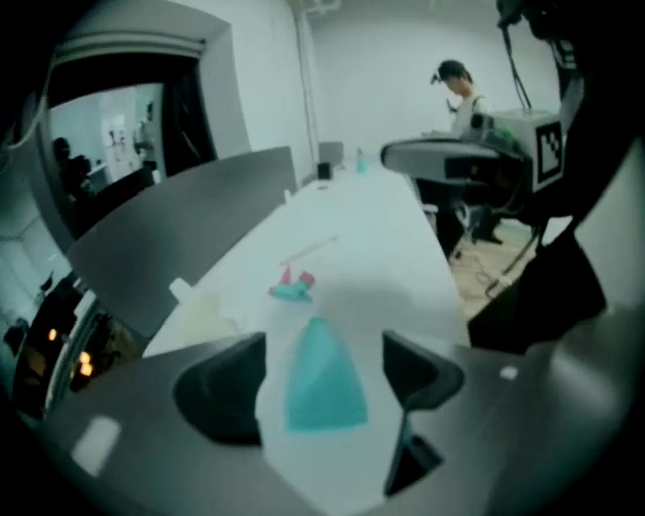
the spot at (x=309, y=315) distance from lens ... 24.1 centimeters.
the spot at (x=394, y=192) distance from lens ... 67.4 centimeters.
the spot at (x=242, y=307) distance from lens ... 26.1 centimeters.
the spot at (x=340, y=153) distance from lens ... 138.2 centimeters.
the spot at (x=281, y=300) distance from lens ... 26.8 centimeters.
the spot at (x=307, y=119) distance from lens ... 117.9 centimeters.
